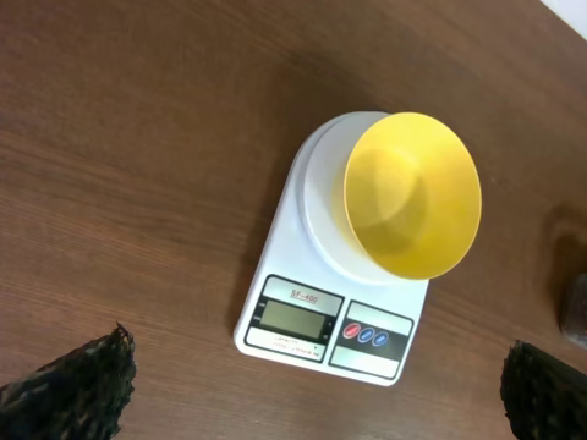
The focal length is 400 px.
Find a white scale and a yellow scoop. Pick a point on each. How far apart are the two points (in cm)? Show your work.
White scale: at (330, 311), depth: about 31.8 cm
Yellow scoop: at (412, 193), depth: about 33.4 cm
Offset in the image plane: about 11.7 cm
Depth offset = 33.4 - 31.8 = 1.6 cm
Total distance = sqrt(offset in the image plane^2 + depth offset^2) = sqrt(11.7^2 + 1.6^2) = 11.8 cm
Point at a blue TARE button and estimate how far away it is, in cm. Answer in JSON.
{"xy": [366, 335], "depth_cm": 33.2}
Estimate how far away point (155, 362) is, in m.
0.280
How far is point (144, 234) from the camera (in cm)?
28.3
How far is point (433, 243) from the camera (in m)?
0.321
